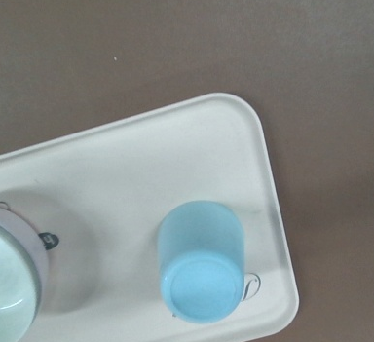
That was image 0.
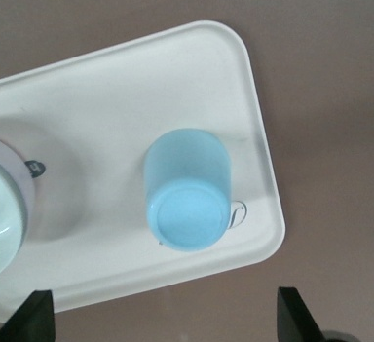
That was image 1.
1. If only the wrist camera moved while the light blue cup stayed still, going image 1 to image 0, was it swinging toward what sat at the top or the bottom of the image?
The top
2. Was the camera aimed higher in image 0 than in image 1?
Yes
